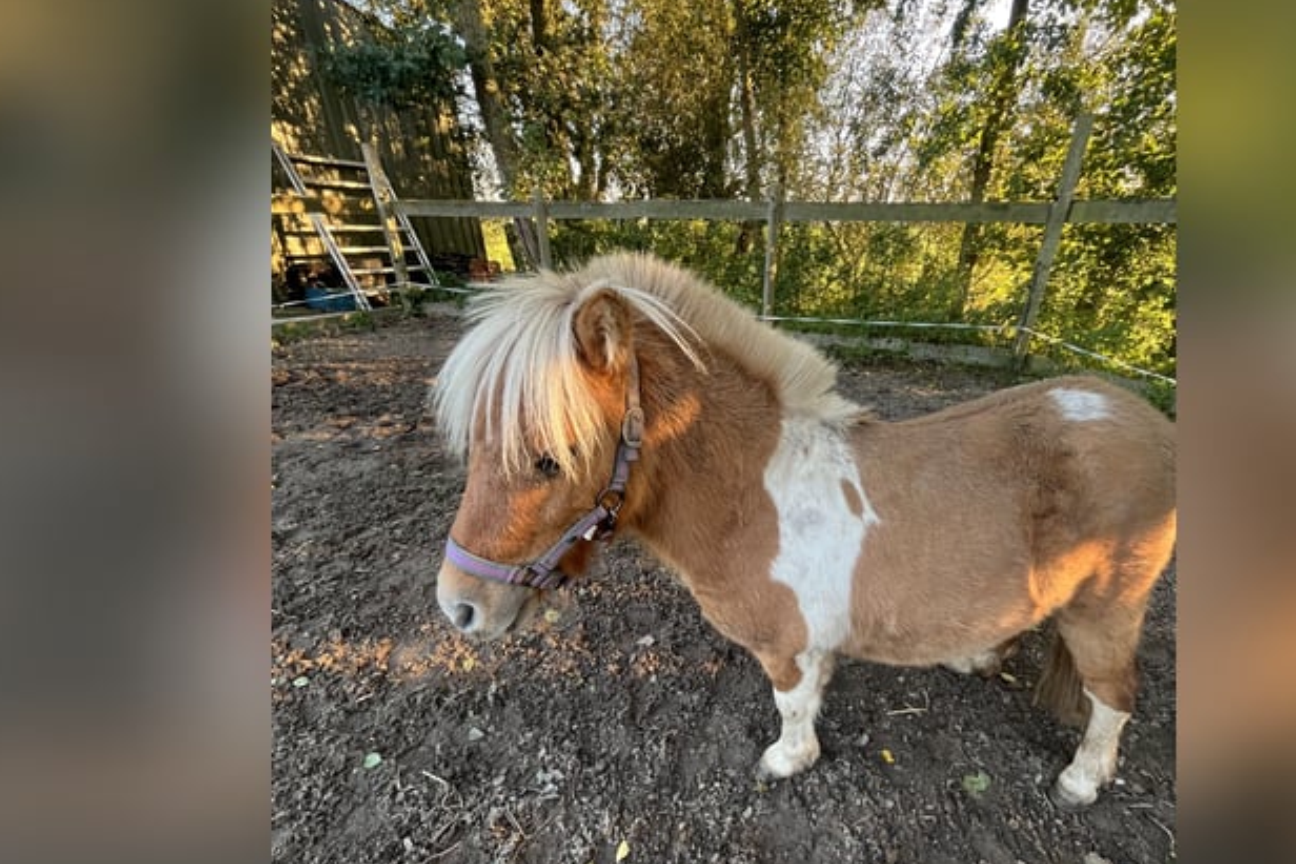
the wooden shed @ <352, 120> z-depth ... 517.6cm.
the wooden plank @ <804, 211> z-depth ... 385.0cm.
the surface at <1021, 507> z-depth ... 139.8cm.
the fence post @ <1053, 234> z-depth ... 344.2cm.
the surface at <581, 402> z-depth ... 125.9cm.
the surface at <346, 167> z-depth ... 504.5cm.
